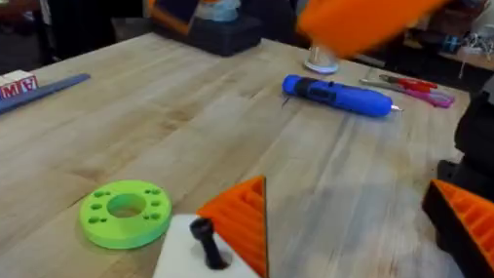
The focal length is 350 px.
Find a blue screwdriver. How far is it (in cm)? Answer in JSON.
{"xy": [338, 95], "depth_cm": 64.9}
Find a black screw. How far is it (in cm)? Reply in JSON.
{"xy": [207, 243], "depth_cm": 15.4}
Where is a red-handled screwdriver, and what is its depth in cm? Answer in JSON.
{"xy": [422, 85], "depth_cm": 80.4}
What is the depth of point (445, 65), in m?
1.746
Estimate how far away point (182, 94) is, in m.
0.634
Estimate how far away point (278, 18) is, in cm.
167.2
